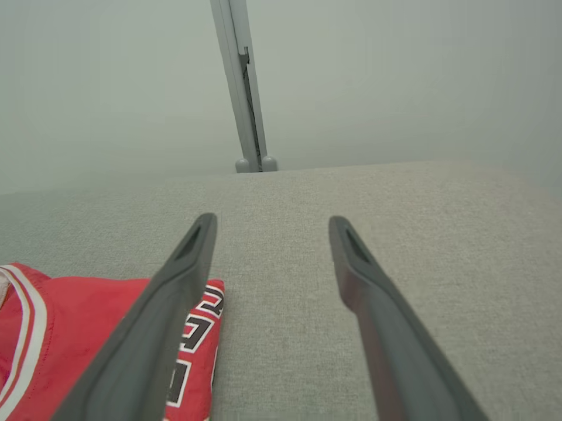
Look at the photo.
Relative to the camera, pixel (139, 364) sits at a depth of 57 mm.
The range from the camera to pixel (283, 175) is 449 mm.
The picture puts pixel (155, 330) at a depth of 64 mm.
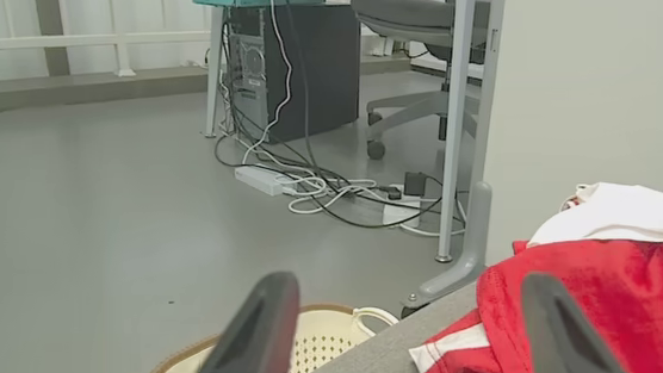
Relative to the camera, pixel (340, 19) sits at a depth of 2126 mm.
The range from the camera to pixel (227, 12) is 2155 mm.
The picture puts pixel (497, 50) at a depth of 1004 mm.
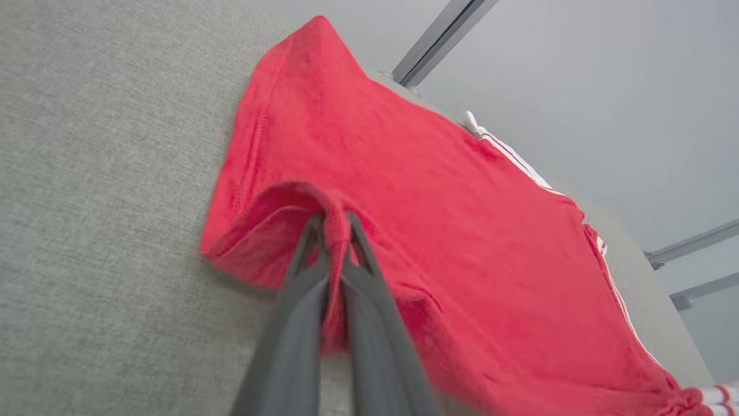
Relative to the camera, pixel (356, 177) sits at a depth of 231 mm.
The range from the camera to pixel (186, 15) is 230 mm.
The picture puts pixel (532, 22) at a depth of 602 mm.
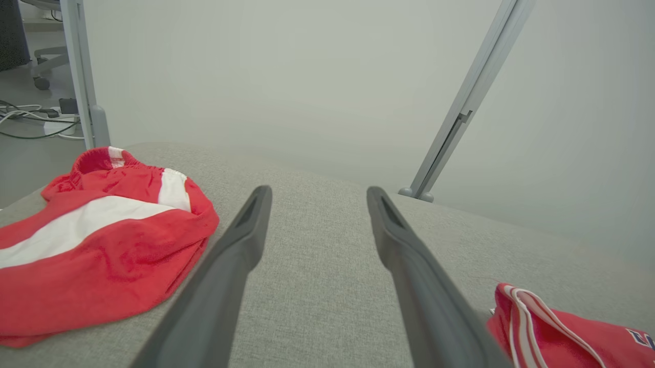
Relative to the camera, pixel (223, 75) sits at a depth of 666 mm.
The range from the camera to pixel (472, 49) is 581 mm.
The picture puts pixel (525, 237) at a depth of 443 mm.
